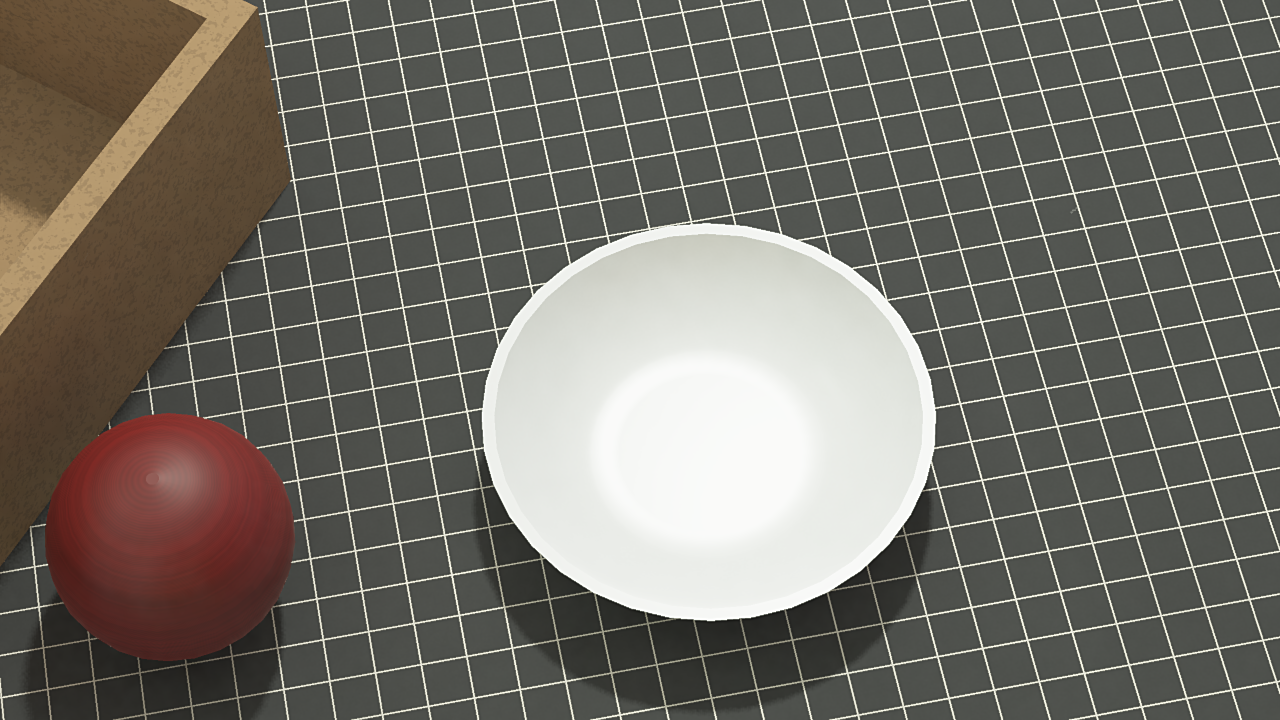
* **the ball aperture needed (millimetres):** 56
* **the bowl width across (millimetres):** 109
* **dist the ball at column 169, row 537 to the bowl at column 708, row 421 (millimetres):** 144
